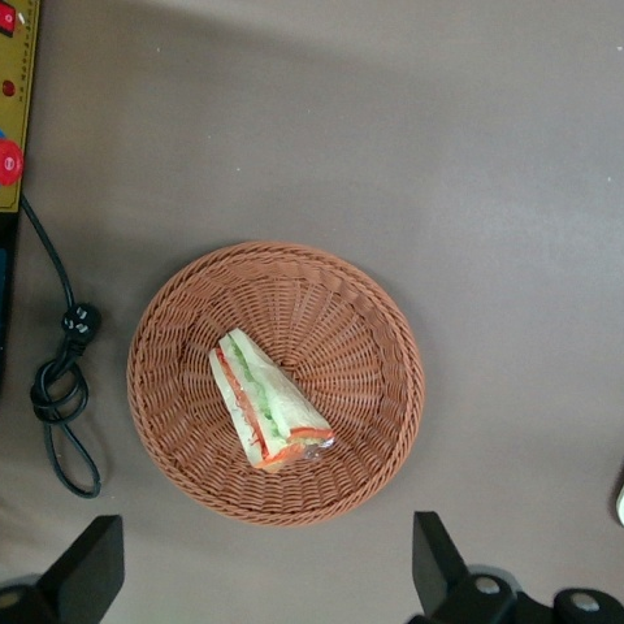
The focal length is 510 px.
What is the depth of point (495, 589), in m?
0.101
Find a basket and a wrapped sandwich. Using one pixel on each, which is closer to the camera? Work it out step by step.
Basket: at (362, 313), depth ≈ 51.8 cm
Wrapped sandwich: at (265, 417), depth ≈ 45.9 cm
Compare the depths: 45.9 < 51.8
Closer: wrapped sandwich
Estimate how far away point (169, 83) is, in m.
0.507
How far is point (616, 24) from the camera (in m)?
0.482
